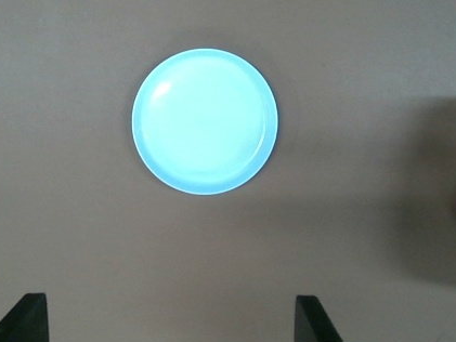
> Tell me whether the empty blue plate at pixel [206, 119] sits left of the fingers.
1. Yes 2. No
2
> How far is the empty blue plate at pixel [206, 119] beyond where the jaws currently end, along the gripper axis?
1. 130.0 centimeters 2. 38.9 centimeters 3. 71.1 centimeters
2
